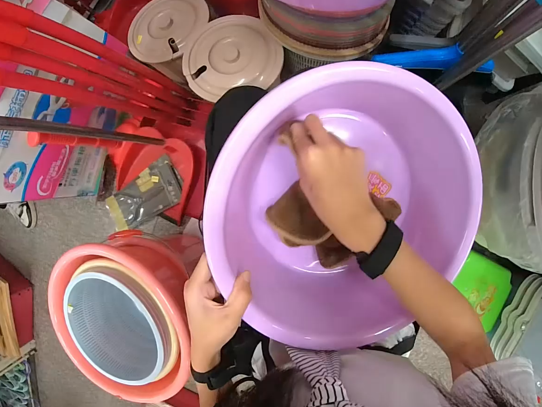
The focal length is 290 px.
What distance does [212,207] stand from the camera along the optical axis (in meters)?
0.252

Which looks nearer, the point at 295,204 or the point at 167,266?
the point at 295,204

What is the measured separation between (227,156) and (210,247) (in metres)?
0.087

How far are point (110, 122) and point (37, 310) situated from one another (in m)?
0.907

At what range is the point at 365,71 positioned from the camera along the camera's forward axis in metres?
0.227

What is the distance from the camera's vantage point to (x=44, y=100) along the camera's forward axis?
422 millimetres

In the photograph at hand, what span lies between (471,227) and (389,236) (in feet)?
0.433

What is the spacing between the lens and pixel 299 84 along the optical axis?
230 millimetres

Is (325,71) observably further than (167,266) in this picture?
No

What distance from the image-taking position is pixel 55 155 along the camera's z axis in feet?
1.792

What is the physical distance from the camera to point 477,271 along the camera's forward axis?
1.786ft

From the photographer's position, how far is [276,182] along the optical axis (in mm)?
379

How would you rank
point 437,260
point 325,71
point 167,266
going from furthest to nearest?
1. point 167,266
2. point 437,260
3. point 325,71

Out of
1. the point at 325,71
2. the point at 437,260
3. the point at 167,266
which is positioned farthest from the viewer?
the point at 167,266

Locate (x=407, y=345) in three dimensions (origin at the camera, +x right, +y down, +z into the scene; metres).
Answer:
(0.226, 0.227, 0.386)

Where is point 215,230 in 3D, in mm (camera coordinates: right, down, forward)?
(-51, 24, 260)

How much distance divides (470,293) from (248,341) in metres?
0.574

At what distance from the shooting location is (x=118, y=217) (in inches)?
31.87

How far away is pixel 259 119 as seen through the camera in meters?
0.237

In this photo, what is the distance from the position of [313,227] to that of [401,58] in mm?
369

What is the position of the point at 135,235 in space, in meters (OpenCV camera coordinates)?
(-0.280, 0.065, 0.541)

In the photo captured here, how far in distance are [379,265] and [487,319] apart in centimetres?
58.9
